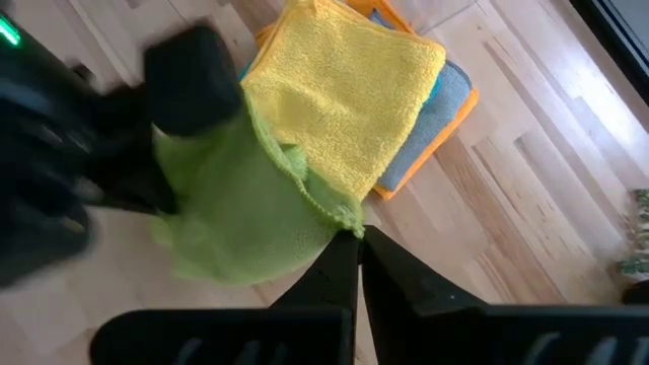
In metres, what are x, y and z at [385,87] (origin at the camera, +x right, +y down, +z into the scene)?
(0.046, -0.080, 0.274)

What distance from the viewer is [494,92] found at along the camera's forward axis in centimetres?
37.4

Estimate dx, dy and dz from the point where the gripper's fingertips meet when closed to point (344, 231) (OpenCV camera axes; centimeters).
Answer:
(-0.6, -0.4, -0.9)

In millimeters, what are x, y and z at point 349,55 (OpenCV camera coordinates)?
(17, -112, 286)

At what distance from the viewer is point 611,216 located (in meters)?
0.373

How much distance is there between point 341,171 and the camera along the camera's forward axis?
0.904 feet

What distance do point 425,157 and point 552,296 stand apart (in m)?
0.204

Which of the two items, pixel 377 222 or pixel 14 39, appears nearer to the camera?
pixel 14 39

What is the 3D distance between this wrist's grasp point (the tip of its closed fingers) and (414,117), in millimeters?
186

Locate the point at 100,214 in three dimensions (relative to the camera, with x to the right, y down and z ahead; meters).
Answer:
(-0.205, 0.028, 0.291)

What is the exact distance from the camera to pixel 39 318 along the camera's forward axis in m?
0.273

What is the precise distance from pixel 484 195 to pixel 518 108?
0.113m

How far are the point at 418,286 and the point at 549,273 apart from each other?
1.205 feet

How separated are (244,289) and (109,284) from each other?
117mm

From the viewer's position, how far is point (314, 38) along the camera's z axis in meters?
0.290

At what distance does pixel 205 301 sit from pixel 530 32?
1.535 ft

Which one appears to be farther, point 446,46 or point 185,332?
point 446,46

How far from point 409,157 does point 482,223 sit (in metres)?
0.117

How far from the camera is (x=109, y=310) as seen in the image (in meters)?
0.282

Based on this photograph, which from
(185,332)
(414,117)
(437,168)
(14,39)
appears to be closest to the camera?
(185,332)

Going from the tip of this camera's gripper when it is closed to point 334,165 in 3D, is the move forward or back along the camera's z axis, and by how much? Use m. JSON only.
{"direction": "forward", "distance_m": 0.167}

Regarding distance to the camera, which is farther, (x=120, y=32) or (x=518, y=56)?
(x=518, y=56)

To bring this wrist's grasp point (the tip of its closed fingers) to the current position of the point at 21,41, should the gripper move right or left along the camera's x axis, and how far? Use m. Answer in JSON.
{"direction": "left", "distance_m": 0.119}

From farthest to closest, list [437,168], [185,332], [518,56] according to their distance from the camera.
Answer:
[518,56]
[437,168]
[185,332]

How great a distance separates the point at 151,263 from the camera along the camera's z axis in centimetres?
29.2

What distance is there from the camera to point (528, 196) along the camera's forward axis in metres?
0.361

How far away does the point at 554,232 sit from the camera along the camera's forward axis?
1.177 feet
